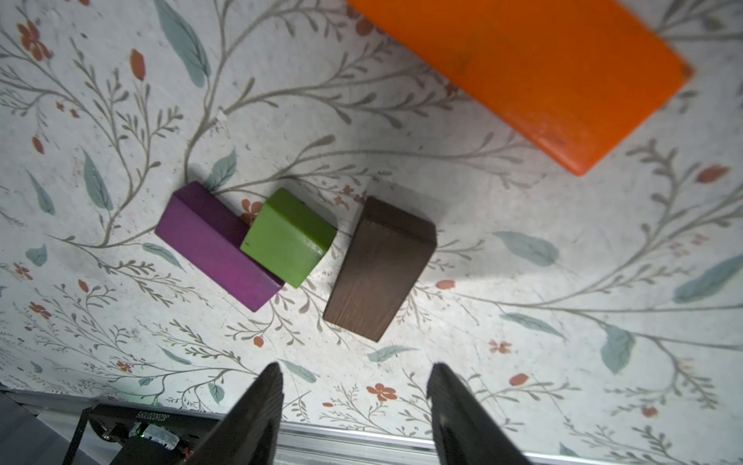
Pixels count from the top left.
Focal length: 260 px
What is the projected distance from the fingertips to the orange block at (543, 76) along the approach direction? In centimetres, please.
1.1 cm
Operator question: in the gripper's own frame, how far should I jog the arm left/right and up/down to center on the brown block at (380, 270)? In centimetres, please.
0.7 cm to the right / 2.7 cm up
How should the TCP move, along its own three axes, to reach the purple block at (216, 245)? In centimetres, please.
6.5 cm to the left / 2.9 cm up / 3.7 cm forward
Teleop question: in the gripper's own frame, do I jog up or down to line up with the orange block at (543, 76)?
up
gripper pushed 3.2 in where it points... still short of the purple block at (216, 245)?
no
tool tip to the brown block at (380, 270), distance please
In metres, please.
0.037 m
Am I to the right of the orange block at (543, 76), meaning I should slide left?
no
